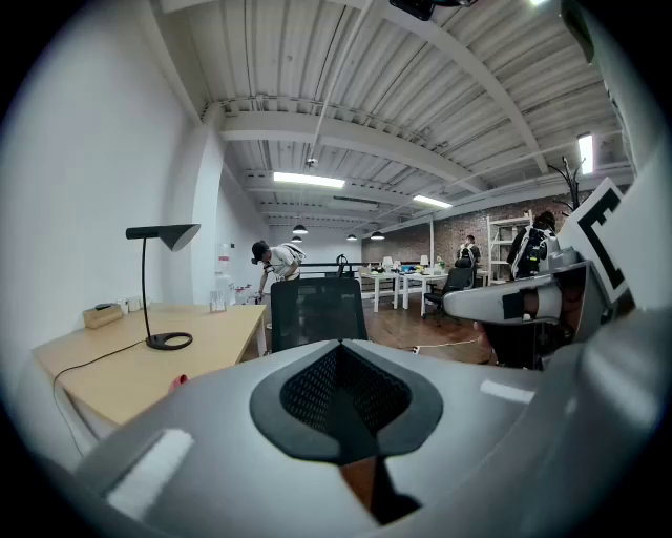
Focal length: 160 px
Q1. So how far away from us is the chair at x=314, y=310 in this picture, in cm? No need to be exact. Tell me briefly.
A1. The estimated depth of the chair at x=314, y=310 from the camera is 80cm.

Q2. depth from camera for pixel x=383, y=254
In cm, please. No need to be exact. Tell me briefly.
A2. Pixel x=383, y=254 sits 549cm from the camera.

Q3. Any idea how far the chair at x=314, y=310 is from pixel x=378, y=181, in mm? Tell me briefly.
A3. The real-world distance between the chair at x=314, y=310 and pixel x=378, y=181 is approximately 3844mm.

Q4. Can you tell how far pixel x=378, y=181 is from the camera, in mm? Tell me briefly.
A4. From where the picture was taken, pixel x=378, y=181 is about 3624mm away.

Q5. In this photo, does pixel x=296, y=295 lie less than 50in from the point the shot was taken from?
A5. yes

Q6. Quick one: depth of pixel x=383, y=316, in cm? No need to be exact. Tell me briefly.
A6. The camera is separated from pixel x=383, y=316 by 282cm.

